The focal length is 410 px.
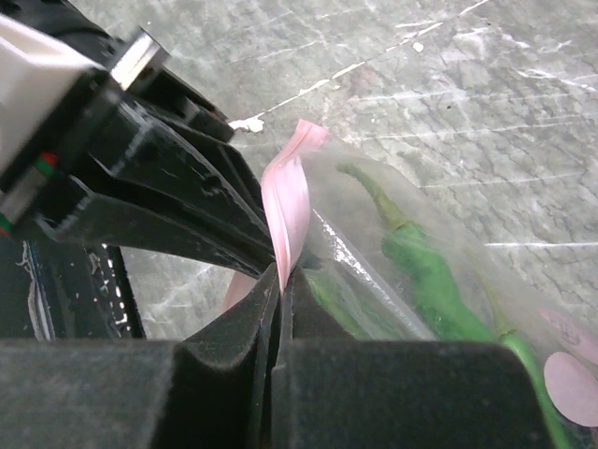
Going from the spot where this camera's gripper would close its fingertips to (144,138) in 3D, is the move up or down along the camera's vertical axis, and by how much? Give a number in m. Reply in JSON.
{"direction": "up", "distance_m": 0.044}

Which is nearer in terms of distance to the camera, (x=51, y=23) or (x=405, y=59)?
(x=51, y=23)

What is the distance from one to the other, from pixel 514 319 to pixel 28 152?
242 mm

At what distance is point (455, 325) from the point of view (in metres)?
0.225

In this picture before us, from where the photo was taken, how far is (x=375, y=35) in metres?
0.286

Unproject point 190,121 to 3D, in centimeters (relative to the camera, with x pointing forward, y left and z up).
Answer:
(17.0, 4.6, 4.3)

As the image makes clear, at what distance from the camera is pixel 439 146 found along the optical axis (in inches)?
10.28

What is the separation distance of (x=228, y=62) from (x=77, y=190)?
8.50 inches

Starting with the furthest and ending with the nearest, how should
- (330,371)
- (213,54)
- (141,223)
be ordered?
(213,54)
(141,223)
(330,371)

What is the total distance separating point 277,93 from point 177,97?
135mm

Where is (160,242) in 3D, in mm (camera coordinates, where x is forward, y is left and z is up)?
(161, 55, -7)

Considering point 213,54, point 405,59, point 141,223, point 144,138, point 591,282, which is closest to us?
point 144,138

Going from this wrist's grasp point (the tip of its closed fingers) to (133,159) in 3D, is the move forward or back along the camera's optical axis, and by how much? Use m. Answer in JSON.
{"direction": "back", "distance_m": 0.023}

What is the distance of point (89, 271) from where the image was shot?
0.988ft

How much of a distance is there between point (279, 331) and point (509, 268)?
199 millimetres

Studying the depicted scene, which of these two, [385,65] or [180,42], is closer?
[385,65]

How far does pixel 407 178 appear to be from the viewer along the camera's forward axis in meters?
0.262

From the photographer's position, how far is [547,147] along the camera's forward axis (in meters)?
0.246

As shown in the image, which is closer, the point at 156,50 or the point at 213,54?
the point at 156,50

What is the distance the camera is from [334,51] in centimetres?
29.0

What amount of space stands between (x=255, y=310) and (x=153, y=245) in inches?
3.10

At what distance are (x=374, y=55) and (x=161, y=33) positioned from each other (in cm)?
17.5

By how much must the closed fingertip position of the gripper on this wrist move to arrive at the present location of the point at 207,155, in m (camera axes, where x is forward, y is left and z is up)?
(0.030, 0.035, 0.048)

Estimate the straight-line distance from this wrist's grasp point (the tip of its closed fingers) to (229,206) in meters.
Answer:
0.039

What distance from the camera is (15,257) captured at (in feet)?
1.030

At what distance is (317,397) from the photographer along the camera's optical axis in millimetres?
31

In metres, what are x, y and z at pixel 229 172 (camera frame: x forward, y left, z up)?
(0.192, 0.033, 0.025)
